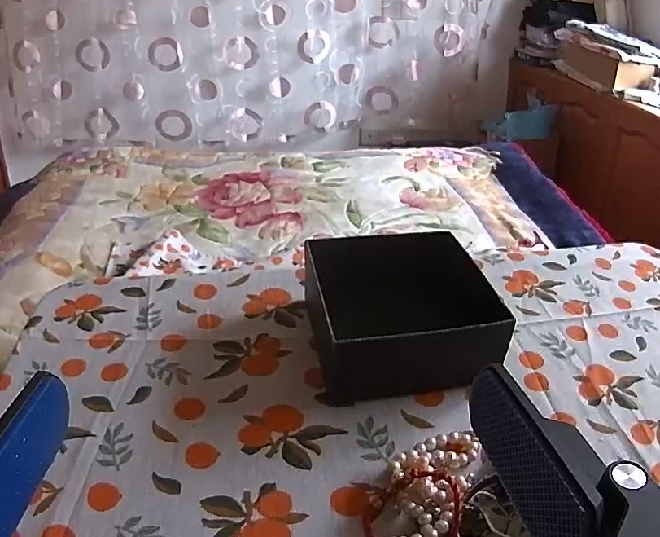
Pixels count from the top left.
range to point (158,207) (mm):
1172
point (319,24) range from camera (mm):
1972
farther from lens, point (433,408) or point (443,309):
point (443,309)
farther one between point (492,93) and point (652,43):
point (492,93)
point (41,453) depth from viewpoint (mm):
91
d(point (492,93), point (158,207)) (mm):
1770
